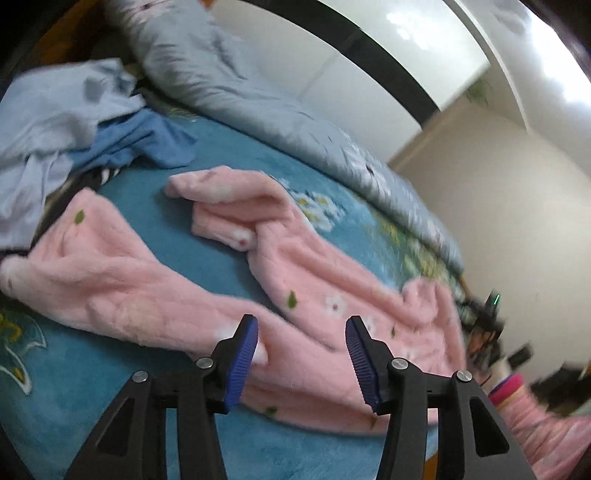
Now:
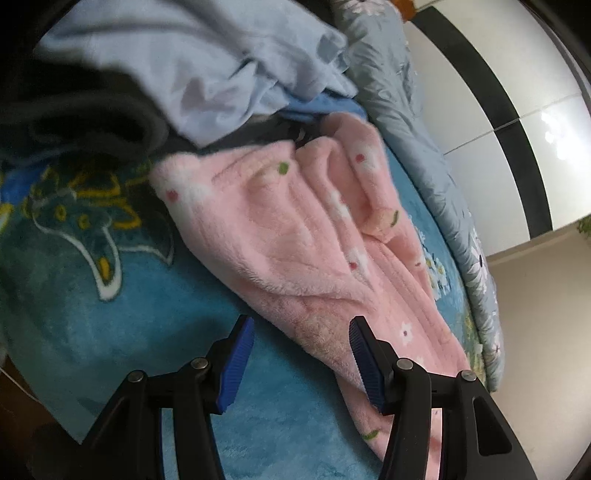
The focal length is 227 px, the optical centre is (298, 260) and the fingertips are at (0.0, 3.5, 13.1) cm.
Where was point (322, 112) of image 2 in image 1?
[111, 144]
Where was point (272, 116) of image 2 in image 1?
[70, 181]
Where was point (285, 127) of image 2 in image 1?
[88, 178]
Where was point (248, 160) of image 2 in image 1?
[58, 229]
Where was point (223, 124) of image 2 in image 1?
[32, 220]
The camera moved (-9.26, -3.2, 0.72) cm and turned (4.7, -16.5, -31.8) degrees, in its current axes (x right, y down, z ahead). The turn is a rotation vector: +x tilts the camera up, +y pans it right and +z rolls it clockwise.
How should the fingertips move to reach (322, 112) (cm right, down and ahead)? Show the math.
Same point in image 1: (111, 144)
Lens distortion: too large to triangulate
Estimated depth ≈ 21.8 cm
Right of the camera ≈ 2.7 cm
Down from the camera ≈ -16.8 cm
From the fingertips = (right, down, depth) - fingertips = (2.7, -16.8, 21.8) - (0.0, 3.5, 13.1) = (2.7, -20.3, 8.7) cm
Between the fingers? no
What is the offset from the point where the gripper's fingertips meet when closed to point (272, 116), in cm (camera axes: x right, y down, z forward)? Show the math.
Same point in image 1: (70, 181)
Lens distortion: too large to triangulate
Estimated depth ≈ 19.4 cm
Right of the camera ≈ -2.7 cm
Down from the camera ≈ -14.4 cm
From the fingertips = (right, down, depth) - fingertips = (-2.7, -14.4, 19.4) - (0.0, 3.5, 13.1) = (-2.7, -17.9, 6.3) cm
Between the fingers? no
